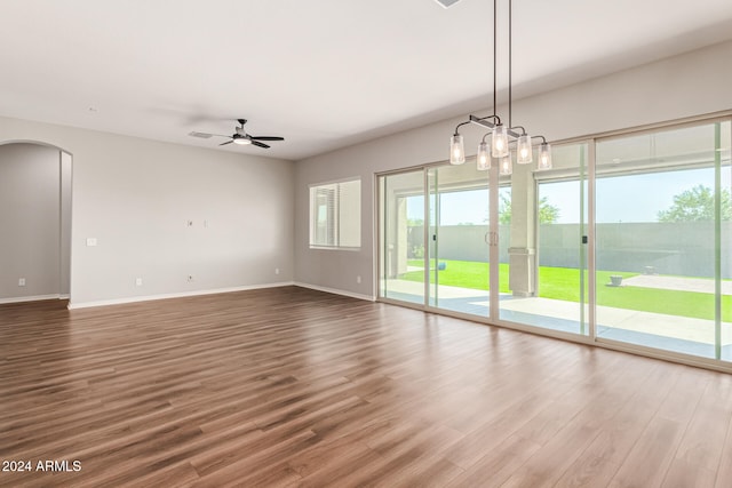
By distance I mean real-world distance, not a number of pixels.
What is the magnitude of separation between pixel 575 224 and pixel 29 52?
599 centimetres

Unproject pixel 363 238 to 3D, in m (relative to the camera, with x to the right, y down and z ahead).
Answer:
(-0.06, -0.11, 6.98)

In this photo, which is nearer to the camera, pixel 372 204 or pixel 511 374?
pixel 511 374

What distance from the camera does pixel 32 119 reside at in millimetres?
5547

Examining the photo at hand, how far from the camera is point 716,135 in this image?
11.1 ft

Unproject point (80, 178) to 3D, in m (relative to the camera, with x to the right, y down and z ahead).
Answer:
(-4.77, -1.09, 6.03)

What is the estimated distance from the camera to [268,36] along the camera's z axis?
10.5 feet

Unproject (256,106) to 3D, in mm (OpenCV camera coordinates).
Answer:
(-1518, -1907, 5008)

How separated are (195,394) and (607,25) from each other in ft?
14.7

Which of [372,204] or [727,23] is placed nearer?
[727,23]

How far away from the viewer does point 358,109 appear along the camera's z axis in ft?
16.8

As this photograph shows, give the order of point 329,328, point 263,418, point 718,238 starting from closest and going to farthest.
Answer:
1. point 263,418
2. point 718,238
3. point 329,328

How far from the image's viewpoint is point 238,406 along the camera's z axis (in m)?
2.58

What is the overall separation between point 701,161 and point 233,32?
452 cm

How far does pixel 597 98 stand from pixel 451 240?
2.55m

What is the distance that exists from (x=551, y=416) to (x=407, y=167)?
448 cm

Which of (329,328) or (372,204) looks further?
(372,204)

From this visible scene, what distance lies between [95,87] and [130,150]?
2.47 metres

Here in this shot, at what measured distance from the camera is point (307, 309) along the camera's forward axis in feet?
19.6

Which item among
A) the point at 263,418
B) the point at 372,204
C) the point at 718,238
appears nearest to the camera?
the point at 263,418

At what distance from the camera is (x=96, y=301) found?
6.23 metres

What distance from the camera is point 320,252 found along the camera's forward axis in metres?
8.06

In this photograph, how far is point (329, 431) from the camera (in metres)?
2.25
